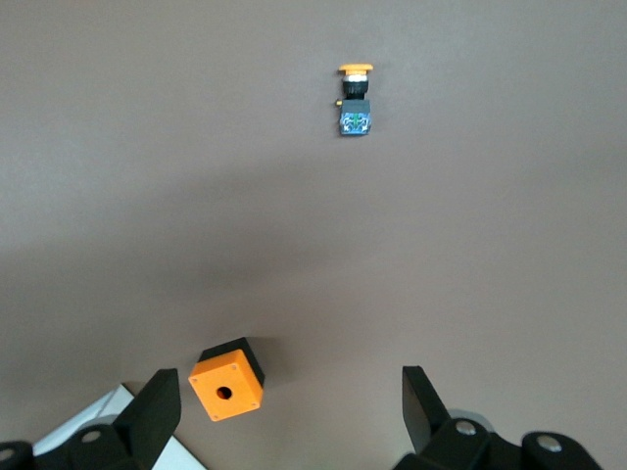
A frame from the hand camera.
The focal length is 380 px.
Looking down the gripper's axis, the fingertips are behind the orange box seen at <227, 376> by 317 millimeters.
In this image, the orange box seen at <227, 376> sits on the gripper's left.
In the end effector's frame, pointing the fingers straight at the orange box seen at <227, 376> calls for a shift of 102 millimeters to the left and 162 millimeters down.
